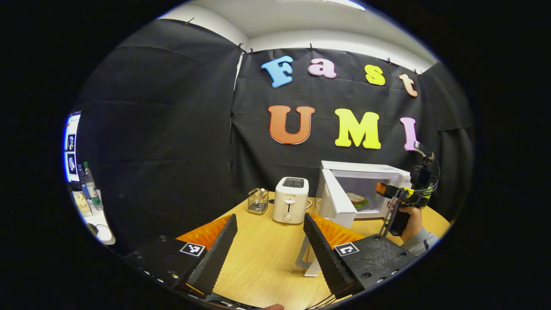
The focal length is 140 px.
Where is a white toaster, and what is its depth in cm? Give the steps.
Location: (291, 188)
Endpoints: (274, 198), (306, 202)
Span in pixels = √((306 − 274)² + (202 − 198)²) = 32 px
Physical span ≈ 11.6 cm
Depth = focal length × physical span ÷ span in pixels = 140 × 11.6 ÷ 32 = 50.8 cm
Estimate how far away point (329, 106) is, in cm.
83.2
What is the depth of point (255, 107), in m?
0.929
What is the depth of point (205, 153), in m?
0.772
